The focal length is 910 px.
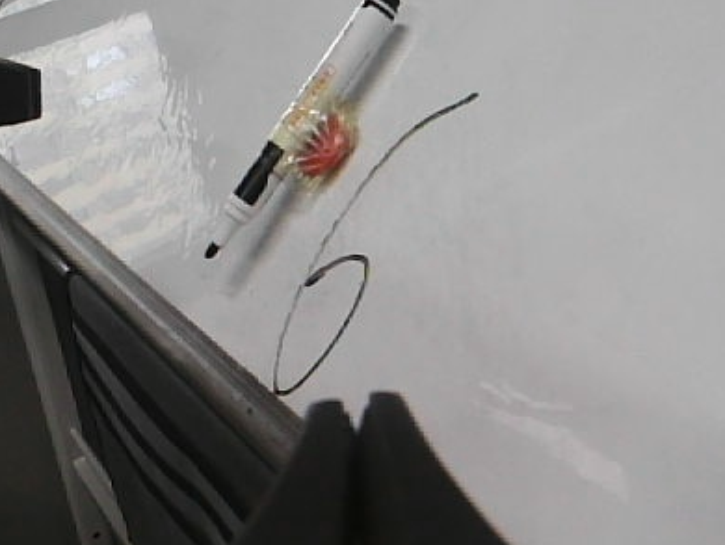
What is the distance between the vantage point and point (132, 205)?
20.75 inches

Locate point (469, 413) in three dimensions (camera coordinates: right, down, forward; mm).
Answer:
(36, 47, 307)

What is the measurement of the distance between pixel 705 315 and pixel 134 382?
35.1 centimetres

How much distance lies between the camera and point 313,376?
362 millimetres

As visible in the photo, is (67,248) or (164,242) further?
(67,248)

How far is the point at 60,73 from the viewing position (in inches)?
26.71

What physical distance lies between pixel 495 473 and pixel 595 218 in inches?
3.44

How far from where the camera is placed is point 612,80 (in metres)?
0.309

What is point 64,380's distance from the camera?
1.009 m

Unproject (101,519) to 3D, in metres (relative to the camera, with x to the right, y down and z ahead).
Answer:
(-0.308, 0.291, 1.098)

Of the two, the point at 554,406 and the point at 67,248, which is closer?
the point at 554,406

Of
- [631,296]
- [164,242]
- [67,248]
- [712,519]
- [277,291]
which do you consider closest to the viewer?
[712,519]

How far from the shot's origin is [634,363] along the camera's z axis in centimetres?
26.8

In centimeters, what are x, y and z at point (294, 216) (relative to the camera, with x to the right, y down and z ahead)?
(-3.0, -2.5, 40.7)

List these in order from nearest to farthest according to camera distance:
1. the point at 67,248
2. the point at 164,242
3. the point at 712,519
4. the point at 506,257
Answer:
the point at 712,519
the point at 506,257
the point at 164,242
the point at 67,248

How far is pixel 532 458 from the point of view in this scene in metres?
0.284

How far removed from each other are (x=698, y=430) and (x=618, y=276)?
0.053 m

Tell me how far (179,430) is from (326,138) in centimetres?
16.9

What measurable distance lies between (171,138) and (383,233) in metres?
0.205

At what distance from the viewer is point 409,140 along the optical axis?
36.9 centimetres

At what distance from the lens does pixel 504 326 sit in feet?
1.002

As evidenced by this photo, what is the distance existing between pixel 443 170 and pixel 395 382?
83 mm

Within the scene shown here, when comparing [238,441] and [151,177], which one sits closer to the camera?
[238,441]
